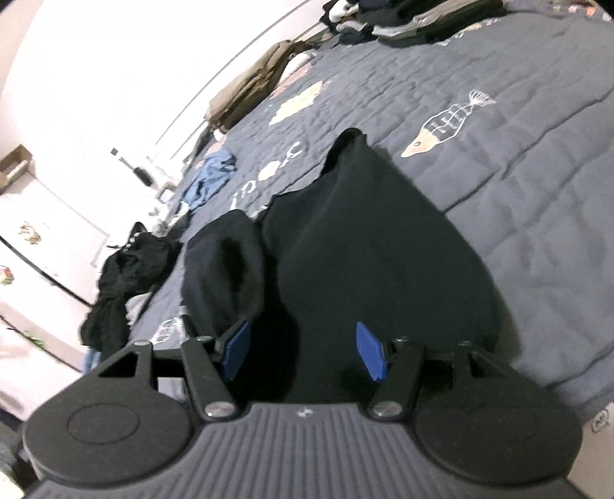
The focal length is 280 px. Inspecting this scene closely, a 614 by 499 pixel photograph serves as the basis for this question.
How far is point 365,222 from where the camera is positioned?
9.64 inches

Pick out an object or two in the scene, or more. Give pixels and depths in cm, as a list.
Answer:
- rolled sleeve (226,268): 31.0 cm

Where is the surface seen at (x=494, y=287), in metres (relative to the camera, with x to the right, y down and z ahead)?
(0.124, 0.020, 0.155)

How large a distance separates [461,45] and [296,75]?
1001mm

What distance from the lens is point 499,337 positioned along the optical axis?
0.136 m

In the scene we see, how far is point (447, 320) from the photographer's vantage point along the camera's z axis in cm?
15.6

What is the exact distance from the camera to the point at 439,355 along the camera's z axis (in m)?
0.087

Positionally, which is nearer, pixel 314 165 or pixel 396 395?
pixel 396 395

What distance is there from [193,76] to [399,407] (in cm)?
197.9

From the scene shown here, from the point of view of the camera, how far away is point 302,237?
29.2 centimetres

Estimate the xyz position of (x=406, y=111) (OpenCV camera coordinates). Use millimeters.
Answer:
(145, -205, 346)

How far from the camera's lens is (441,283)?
17.2 cm

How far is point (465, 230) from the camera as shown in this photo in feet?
0.635

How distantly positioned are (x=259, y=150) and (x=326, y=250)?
59.0 cm

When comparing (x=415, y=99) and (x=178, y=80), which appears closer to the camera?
(x=415, y=99)

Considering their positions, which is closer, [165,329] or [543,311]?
[543,311]

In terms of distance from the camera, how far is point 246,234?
13.82 inches

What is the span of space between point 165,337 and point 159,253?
0.269 metres
